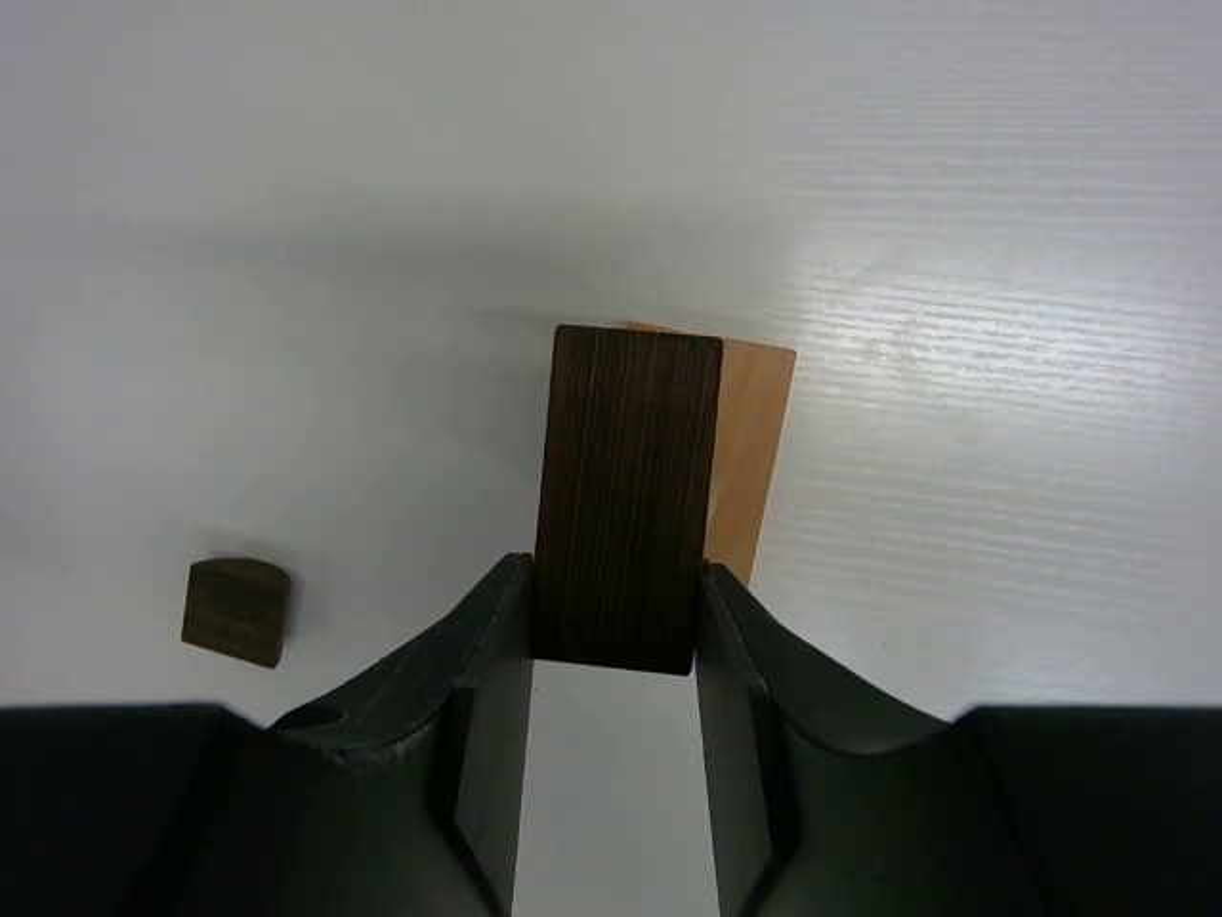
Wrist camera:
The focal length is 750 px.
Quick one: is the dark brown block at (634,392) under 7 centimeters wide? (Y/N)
Y
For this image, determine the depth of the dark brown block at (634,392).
13.0 centimeters
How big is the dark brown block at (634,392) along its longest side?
5.9 centimeters
